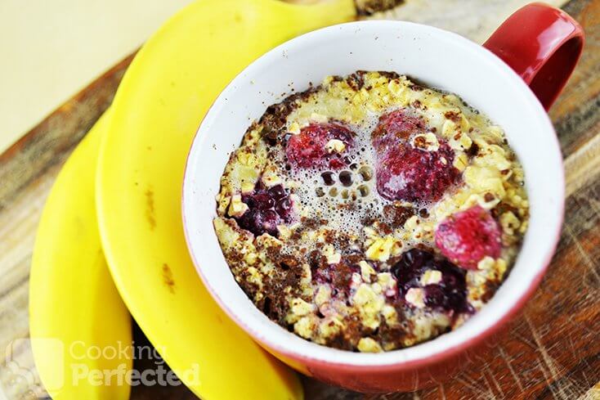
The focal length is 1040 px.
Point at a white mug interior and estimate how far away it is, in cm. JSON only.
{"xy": [408, 60], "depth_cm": 28.7}
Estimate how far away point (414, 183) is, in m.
0.27
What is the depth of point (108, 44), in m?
0.35
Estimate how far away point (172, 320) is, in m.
0.28
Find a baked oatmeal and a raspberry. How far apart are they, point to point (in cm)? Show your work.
Baked oatmeal: at (371, 211), depth ≈ 27.5 cm
Raspberry: at (415, 173), depth ≈ 26.9 cm
Offset across the image ≈ 1.5 cm
Depth offset = 27.5 - 26.9 = 0.6 cm
Total distance = √(offset across the image² + depth offset²) = √(1.5² + 0.6²) = 1.6 cm
